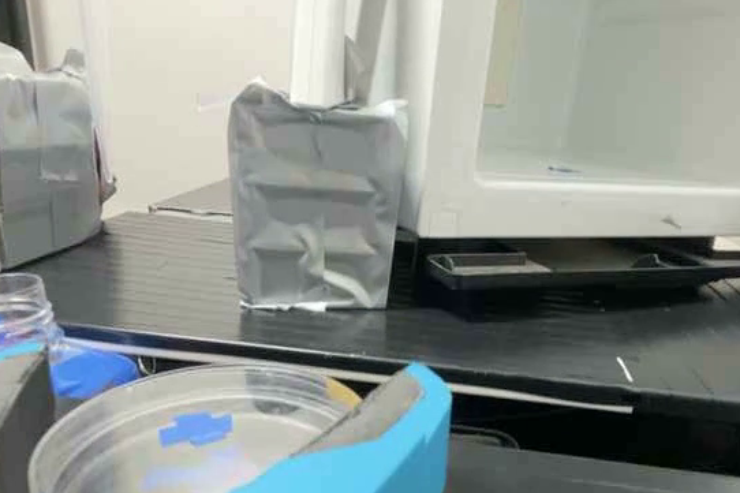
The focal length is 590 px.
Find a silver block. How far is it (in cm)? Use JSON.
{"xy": [313, 215], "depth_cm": 33.4}
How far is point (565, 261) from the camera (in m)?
0.418
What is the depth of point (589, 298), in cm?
40.4
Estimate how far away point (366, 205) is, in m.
0.336
